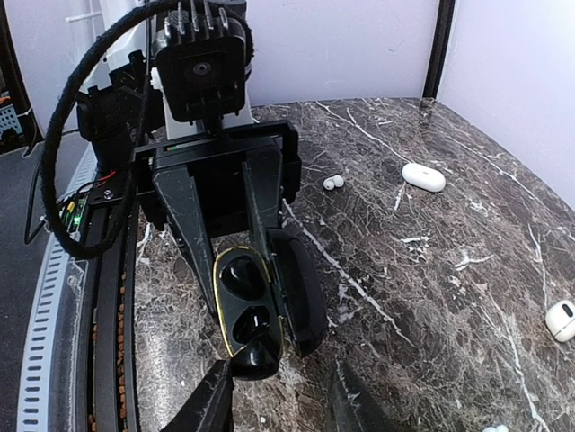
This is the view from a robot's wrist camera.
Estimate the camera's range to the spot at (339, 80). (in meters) 0.682
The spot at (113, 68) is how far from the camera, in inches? 9.4
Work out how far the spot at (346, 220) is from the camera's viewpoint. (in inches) 14.3
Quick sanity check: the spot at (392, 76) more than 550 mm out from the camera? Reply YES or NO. YES.
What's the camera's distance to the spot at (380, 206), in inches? 15.1
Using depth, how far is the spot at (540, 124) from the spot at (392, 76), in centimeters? 39.3
